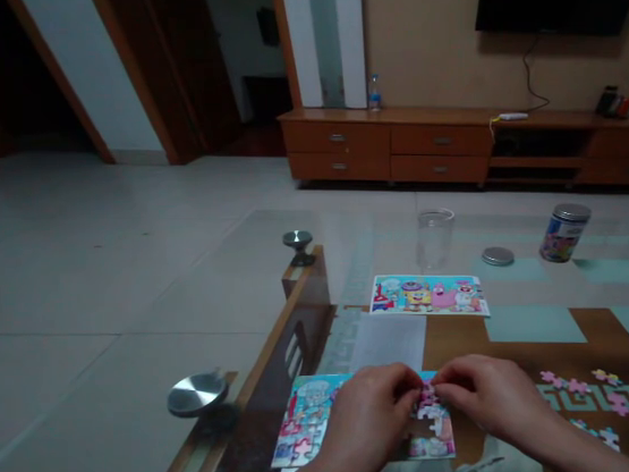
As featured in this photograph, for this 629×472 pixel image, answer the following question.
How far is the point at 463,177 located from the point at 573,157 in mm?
557

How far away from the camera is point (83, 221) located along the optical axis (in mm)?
1765

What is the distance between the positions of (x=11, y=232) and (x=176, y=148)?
3.285ft

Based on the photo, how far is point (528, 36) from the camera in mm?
1485

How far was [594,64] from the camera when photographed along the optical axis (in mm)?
1466

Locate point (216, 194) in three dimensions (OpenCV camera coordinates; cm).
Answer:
(-45.5, -27.1, 197.3)

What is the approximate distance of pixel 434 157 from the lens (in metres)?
1.592

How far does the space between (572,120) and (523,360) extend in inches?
62.53

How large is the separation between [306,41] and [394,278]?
5.702 feet

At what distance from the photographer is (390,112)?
1809 millimetres

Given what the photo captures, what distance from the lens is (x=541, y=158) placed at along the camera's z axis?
4.886ft

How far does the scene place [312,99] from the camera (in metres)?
1.863

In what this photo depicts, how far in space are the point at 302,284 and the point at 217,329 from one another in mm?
517

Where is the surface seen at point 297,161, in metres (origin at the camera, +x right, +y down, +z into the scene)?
(-0.061, -0.453, 1.728)

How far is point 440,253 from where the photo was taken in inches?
20.46

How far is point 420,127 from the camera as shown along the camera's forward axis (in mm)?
1539

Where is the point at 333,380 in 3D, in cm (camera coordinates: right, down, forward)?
(2.1, 19.7, 36.7)
